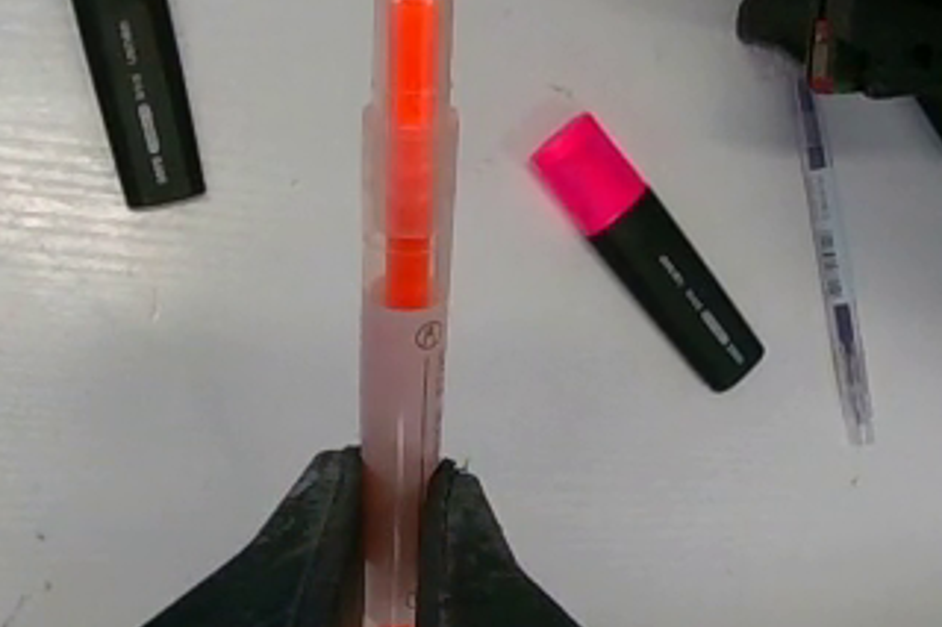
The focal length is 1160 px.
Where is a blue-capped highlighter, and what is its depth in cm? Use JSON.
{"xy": [125, 19], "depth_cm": 33.3}
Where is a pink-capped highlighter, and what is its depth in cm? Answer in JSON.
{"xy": [643, 248], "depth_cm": 37.9}
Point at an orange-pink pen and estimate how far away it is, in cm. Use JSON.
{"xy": [401, 201], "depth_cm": 12.2}
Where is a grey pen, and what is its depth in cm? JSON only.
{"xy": [834, 254], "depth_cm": 40.9}
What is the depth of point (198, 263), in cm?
35.6
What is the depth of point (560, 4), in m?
0.382
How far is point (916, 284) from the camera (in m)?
0.424
